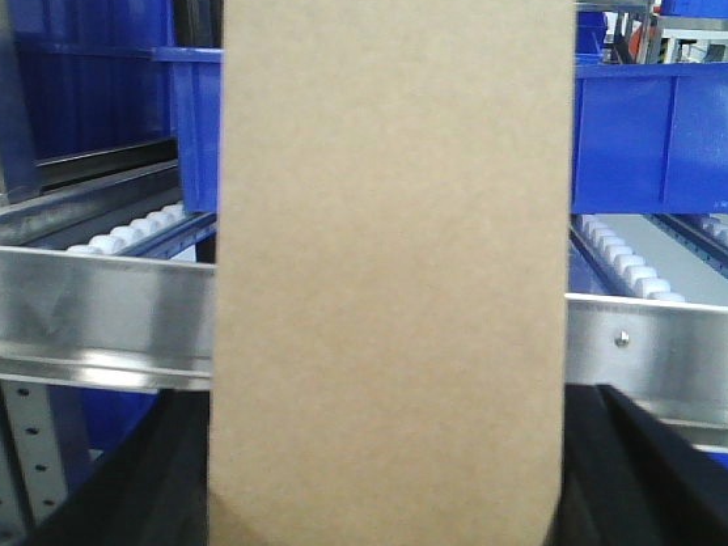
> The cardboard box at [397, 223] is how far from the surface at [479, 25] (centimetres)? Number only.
2.8
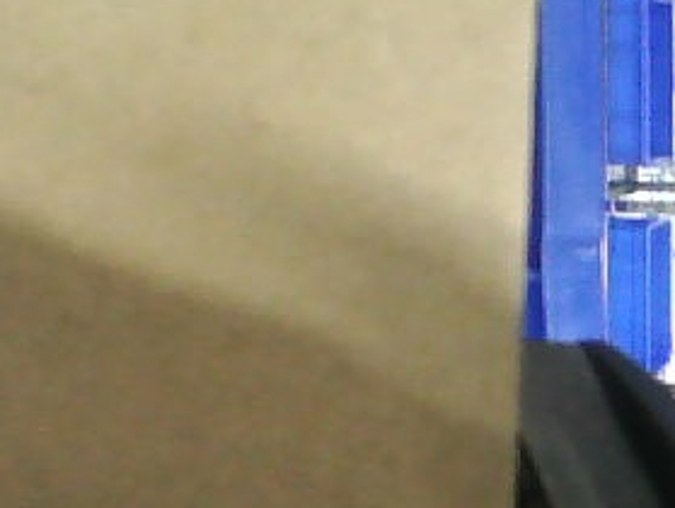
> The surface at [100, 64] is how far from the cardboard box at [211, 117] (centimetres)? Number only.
0.9
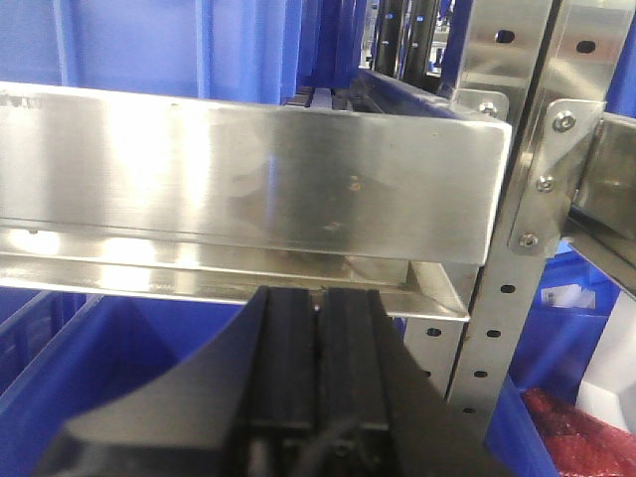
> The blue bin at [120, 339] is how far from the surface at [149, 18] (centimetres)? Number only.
78.2
